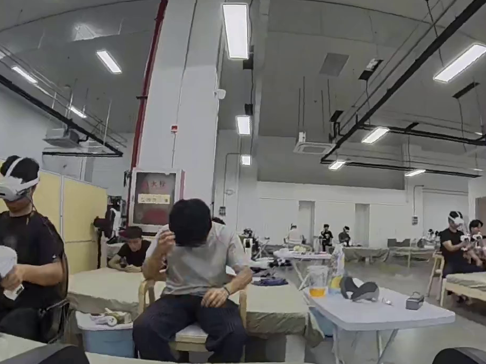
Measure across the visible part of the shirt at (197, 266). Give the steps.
Actual size ≈ 47.6 cm
Edge pixels: (165, 285), (239, 242)
Apparent size = √((239 - 165)² + (285 - 242)²) = 86 px
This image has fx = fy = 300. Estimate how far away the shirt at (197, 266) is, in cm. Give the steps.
Distance from the camera = focal length × actual size / apparent size = 300 × 47.6 / 86 = 166.0 cm
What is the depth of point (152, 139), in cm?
409.7
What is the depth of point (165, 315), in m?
1.354
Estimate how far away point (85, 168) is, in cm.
945.3
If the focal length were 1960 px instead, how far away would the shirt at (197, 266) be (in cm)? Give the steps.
Distance from the camera = focal length × actual size / apparent size = 1960 × 47.6 / 86 = 1084.8 cm
